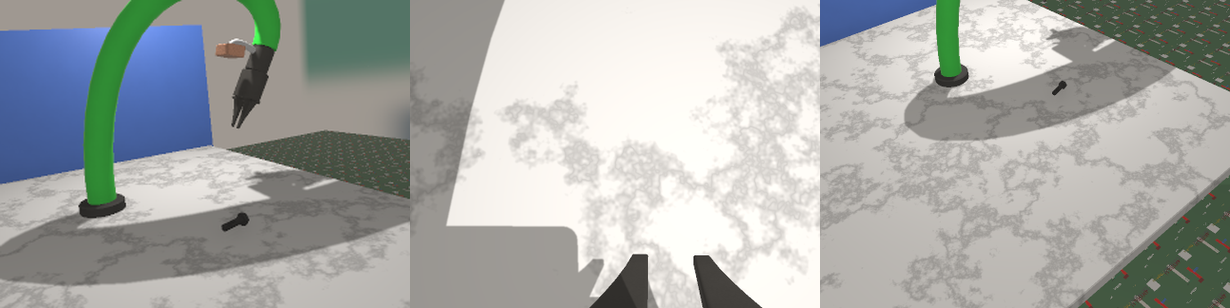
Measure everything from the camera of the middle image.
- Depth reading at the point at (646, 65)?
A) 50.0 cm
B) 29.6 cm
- B)
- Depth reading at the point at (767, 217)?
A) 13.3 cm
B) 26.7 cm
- B)
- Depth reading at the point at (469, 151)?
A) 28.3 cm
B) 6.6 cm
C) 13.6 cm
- A)
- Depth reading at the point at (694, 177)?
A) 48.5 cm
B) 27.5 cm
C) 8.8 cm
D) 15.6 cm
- B)
